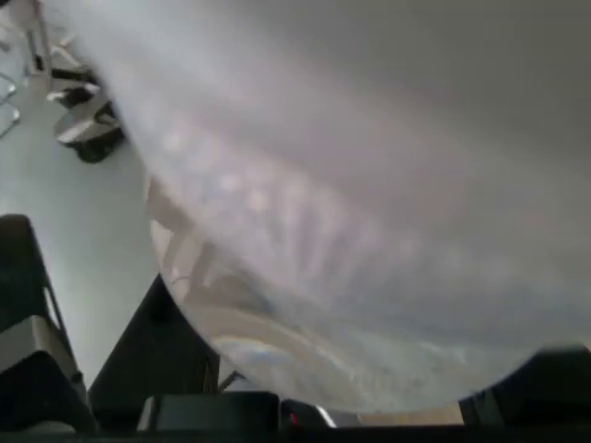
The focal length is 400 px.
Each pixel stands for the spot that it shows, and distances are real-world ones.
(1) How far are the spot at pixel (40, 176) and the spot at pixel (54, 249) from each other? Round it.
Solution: 0.6 m
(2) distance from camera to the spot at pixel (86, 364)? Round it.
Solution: 1.5 m
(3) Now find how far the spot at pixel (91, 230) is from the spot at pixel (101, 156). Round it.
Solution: 0.4 m
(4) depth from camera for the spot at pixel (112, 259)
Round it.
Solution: 1.7 m
